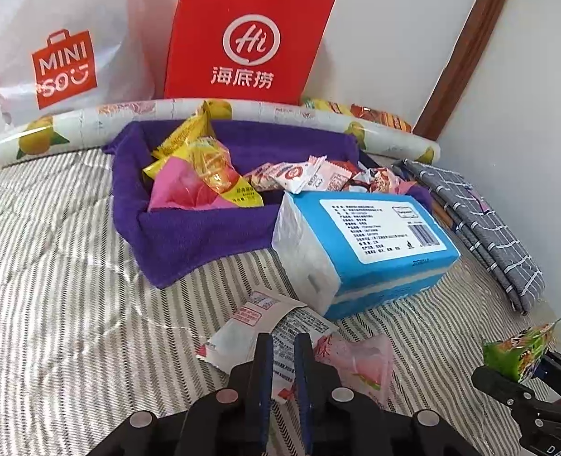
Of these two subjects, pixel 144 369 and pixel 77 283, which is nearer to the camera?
pixel 144 369

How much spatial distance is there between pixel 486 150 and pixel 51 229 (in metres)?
0.864

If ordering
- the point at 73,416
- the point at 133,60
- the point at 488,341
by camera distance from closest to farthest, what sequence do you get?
the point at 73,416, the point at 488,341, the point at 133,60

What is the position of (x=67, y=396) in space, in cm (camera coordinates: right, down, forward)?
(-12.5, 9.1, 10.2)

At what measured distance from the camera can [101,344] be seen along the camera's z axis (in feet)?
0.445

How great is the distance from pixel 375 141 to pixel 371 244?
1.227 ft

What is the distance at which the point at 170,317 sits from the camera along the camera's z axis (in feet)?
0.545

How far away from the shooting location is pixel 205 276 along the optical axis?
199mm

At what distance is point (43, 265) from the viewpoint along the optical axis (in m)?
0.162

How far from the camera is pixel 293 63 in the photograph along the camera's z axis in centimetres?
38.7

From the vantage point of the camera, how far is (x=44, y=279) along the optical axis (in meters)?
0.154

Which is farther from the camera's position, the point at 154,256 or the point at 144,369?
the point at 154,256

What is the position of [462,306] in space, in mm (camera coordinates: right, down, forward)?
(201, 79, 249)

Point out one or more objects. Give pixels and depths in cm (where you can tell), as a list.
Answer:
- purple cloth-lined tray (177, 232): 18.5 cm
- white sachet (250, 328)

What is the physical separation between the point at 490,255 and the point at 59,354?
0.497 metres

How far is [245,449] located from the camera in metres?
0.055

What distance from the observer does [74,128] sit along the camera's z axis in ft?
0.860

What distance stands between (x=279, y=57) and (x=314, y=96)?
0.207 metres
